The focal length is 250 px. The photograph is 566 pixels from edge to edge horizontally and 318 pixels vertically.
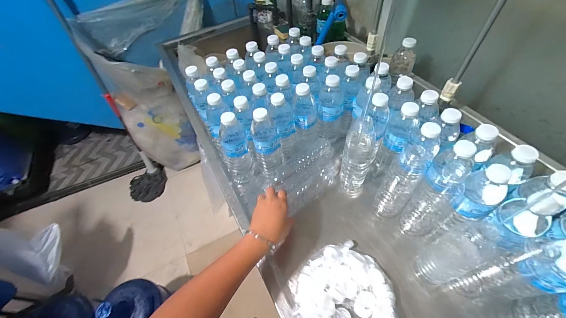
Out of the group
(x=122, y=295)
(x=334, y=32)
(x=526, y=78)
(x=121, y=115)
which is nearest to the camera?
(x=526, y=78)

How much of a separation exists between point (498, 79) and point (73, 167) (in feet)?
8.804

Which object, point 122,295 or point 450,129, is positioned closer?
point 450,129

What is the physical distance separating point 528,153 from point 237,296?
49.65 inches

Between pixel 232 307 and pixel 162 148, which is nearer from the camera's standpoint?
pixel 232 307

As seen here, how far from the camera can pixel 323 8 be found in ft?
2.821

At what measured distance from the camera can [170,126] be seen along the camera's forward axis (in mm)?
1437

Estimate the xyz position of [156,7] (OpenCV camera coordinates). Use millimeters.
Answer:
(-648, -775, 1260)

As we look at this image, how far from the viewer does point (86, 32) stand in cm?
116.4

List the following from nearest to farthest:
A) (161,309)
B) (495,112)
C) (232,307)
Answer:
(161,309) < (495,112) < (232,307)

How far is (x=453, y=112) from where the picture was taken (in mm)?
471

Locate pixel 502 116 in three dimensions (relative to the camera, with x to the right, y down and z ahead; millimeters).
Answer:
(553, -108, 619)

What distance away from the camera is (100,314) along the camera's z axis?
2.762ft

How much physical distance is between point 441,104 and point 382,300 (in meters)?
0.437

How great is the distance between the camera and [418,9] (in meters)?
0.712

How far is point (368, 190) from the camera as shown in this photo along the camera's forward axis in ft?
2.139

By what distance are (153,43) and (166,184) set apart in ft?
3.060

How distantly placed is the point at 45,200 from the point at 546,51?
2.651 meters

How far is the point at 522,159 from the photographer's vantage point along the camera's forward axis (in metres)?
0.403

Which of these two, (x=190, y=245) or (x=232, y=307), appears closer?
(x=232, y=307)

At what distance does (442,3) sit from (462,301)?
734mm

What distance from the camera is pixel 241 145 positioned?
56.6 centimetres

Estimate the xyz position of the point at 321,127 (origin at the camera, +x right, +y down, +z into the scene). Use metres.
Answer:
(0.107, -0.087, 0.674)
